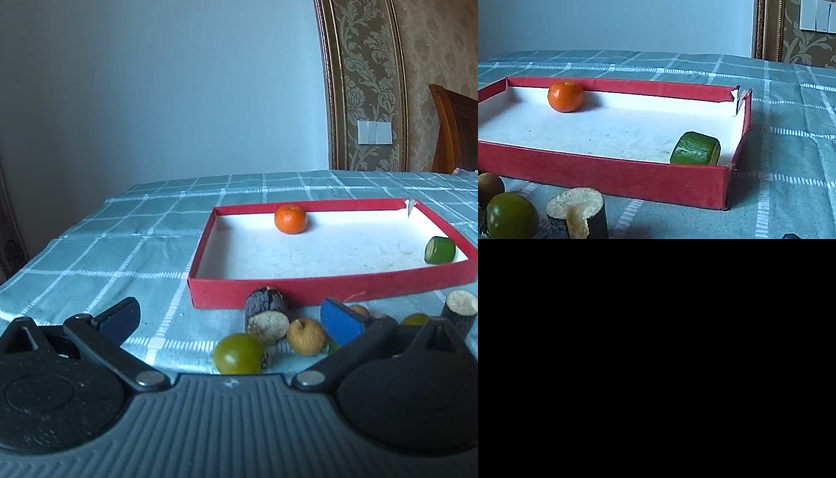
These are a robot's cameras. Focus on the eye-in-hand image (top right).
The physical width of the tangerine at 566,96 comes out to 4.4 cm.
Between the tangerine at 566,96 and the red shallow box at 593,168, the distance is 17.9 cm.
